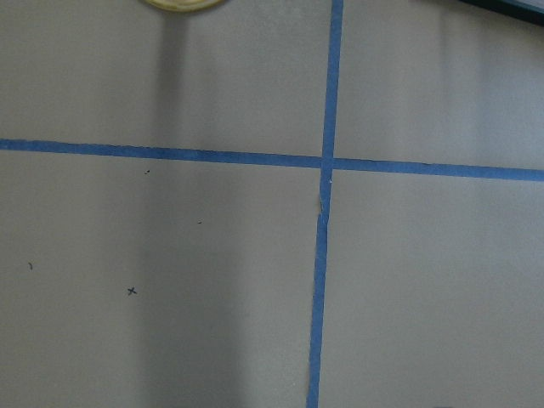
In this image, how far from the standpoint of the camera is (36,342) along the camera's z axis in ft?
1.14

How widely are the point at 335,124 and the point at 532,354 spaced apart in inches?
10.68

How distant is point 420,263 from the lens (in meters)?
0.35

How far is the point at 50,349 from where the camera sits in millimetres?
348

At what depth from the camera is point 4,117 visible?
0.35 metres

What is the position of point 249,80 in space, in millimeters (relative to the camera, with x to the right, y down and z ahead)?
(-21, -109, 351)

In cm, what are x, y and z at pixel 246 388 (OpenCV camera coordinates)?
(-2.4, 16.5, 34.8)

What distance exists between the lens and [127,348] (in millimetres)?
348

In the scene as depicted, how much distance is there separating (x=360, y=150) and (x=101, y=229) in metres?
0.24

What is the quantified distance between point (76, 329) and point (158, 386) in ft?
0.29

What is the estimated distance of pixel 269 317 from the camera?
349mm

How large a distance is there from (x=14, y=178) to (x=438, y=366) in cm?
41.3

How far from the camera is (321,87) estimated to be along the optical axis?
0.35 metres

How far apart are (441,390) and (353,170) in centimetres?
21.1

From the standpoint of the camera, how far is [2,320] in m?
0.35

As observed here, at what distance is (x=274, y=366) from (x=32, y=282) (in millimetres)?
227

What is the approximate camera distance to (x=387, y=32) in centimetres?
35.2

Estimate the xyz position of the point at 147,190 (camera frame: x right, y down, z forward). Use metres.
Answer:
(-0.112, -0.011, 0.350)
